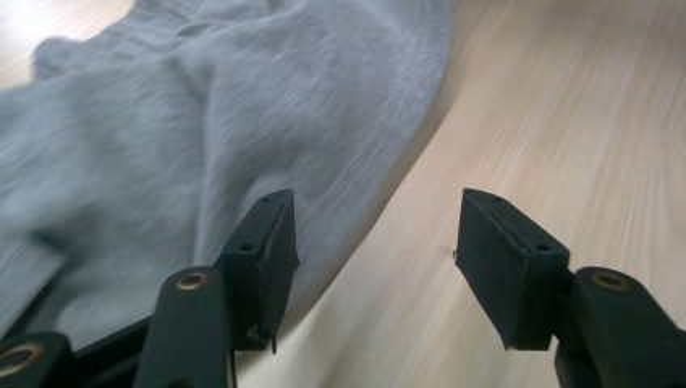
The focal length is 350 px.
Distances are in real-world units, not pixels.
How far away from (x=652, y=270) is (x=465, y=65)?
13.8 cm

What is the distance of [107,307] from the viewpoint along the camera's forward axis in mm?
94

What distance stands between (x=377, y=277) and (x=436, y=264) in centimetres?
2.5

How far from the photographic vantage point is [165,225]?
0.339 ft

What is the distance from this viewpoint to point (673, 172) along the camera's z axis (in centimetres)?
16.5

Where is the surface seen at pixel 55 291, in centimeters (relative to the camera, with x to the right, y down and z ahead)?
(-7.8, 2.7, 9.5)

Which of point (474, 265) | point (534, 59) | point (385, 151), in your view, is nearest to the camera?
point (474, 265)

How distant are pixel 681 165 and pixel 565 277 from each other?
0.157m

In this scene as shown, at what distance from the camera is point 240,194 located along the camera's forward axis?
0.351 feet

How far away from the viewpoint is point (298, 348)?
0.431ft

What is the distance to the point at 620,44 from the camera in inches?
8.41

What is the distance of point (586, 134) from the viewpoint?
0.586 feet

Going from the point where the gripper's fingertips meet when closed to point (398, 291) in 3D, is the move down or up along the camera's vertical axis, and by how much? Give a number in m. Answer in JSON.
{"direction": "down", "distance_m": 0.032}

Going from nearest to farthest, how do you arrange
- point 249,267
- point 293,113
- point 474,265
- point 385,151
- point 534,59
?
point 249,267 → point 474,265 → point 293,113 → point 385,151 → point 534,59

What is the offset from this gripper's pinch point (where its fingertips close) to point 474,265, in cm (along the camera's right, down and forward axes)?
(2.5, 1.1, -2.2)

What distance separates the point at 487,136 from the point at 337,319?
11.8 centimetres

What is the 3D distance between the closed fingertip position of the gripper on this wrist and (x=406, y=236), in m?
0.045

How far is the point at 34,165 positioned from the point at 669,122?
0.890 feet

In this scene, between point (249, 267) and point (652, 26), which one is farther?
point (652, 26)

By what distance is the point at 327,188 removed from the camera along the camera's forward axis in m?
0.123

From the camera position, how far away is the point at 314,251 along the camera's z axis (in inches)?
5.88

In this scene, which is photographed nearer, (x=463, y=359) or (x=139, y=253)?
(x=139, y=253)

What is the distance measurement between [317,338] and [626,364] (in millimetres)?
102

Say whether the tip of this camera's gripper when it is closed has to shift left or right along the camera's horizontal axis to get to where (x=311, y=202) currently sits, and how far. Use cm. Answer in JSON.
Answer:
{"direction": "left", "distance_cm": 2.0}

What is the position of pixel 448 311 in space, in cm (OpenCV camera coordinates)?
(4.1, 4.6, 13.7)

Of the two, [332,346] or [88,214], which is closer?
[88,214]

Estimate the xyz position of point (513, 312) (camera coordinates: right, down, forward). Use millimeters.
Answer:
(36, 25, 73)
